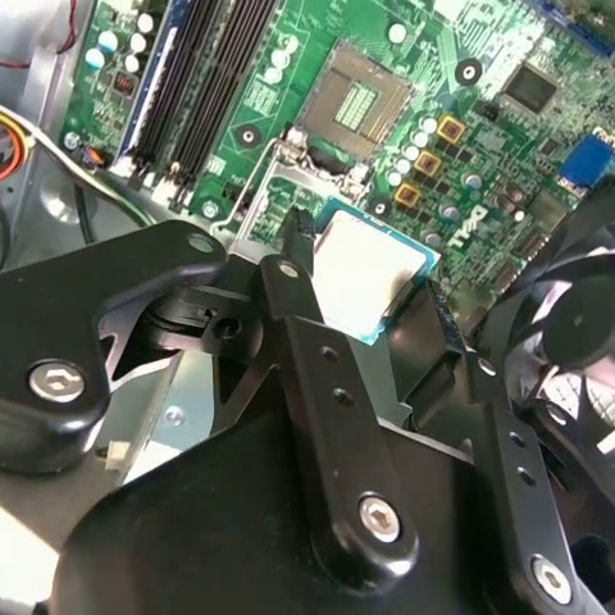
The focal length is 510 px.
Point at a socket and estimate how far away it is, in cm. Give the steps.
Location: (356, 109)
Opposite edges: (334, 144), (376, 63)
Apparent span = sqrt((376 - 334)**2 + (144 - 63)**2) = 91 px
True span ~ 4.0 cm
Depth = focal length * true span / apparent span = 510 * 4.0 / 91 = 22.4 cm
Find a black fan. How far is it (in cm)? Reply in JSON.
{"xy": [581, 319], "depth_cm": 18.3}
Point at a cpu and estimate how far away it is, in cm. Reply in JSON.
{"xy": [372, 278], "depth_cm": 15.1}
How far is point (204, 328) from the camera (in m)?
0.107
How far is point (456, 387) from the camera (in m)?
0.117
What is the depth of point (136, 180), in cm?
23.6
